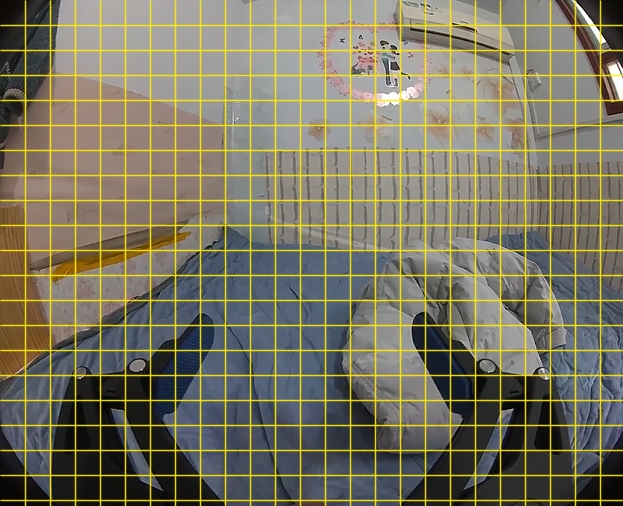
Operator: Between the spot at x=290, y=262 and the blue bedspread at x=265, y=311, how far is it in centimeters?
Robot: 51.4
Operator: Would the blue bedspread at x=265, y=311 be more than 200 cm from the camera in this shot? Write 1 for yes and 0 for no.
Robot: 0
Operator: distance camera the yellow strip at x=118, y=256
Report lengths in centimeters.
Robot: 64.2
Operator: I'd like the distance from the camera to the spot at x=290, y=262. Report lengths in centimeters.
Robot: 117.6
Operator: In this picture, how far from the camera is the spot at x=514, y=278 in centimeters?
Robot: 48.6
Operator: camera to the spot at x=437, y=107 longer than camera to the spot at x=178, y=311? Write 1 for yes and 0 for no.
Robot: 1
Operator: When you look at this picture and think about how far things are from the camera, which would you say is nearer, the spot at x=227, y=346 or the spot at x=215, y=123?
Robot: spot at x=227, y=346
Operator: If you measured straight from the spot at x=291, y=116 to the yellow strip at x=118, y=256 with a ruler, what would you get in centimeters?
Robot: 120.2
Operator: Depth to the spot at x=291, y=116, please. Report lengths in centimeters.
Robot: 130.3
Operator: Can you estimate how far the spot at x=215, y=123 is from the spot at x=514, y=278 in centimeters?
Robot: 156.1
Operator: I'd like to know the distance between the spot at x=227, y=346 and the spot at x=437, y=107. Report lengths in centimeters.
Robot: 158.4
